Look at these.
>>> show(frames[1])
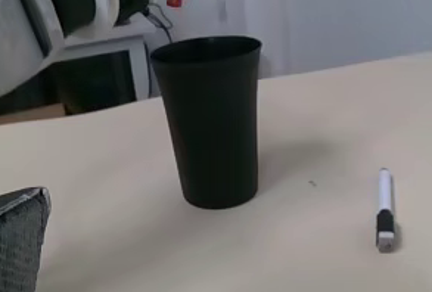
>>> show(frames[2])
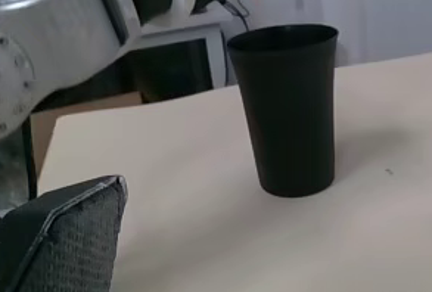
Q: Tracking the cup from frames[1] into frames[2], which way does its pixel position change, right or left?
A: right
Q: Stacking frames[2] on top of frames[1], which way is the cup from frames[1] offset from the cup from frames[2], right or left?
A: left
